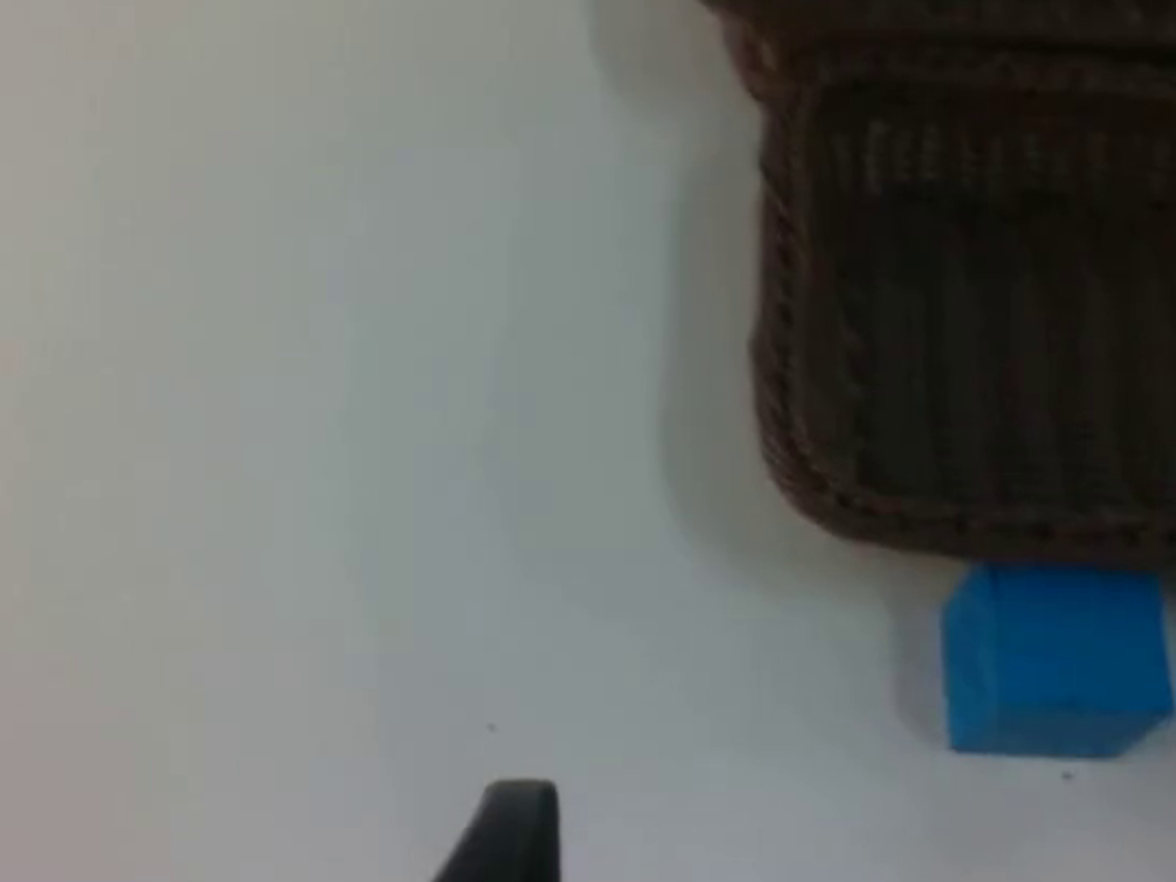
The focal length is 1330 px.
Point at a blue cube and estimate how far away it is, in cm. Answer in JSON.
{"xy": [1055, 652], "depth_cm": 37.6}
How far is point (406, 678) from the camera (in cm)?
41.4
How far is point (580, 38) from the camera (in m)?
0.543
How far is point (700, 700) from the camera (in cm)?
41.5
